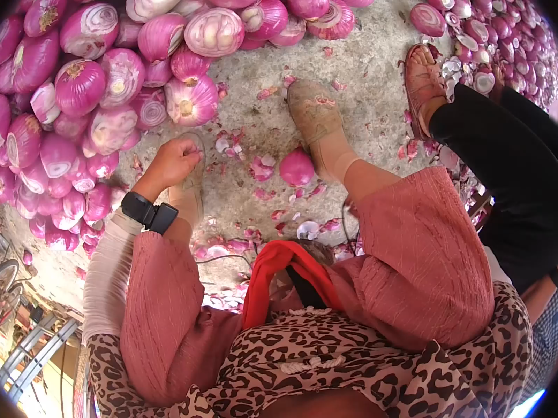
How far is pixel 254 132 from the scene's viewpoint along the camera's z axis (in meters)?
0.419

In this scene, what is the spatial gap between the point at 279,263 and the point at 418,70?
0.504 metres

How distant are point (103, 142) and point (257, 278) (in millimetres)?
332

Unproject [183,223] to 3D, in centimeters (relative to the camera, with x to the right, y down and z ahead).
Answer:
(-18.3, 2.8, 38.5)

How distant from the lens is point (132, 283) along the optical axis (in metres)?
0.195

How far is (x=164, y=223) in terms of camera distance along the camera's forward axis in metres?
0.299

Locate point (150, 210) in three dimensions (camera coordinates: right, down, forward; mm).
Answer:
(-199, 3, 289)

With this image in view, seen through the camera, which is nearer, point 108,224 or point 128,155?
point 108,224

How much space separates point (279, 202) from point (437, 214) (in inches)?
15.76

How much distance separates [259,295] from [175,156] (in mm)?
257

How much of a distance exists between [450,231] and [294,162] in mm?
315

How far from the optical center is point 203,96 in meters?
0.301

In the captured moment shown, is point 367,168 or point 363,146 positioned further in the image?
point 363,146

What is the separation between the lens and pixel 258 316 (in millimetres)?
300

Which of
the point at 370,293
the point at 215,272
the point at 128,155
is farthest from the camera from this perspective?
the point at 215,272

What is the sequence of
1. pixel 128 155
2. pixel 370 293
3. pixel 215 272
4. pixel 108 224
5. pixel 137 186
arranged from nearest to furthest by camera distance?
pixel 370 293 → pixel 108 224 → pixel 137 186 → pixel 128 155 → pixel 215 272

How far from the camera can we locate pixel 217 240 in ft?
1.911

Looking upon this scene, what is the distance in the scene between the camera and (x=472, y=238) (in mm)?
123

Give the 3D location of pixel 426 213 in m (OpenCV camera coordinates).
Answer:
(0.144, 0.005, 0.174)

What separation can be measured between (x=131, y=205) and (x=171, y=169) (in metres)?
0.082

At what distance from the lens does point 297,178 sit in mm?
430

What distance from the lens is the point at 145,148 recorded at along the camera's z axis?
39.7cm

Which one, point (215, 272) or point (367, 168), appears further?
point (215, 272)
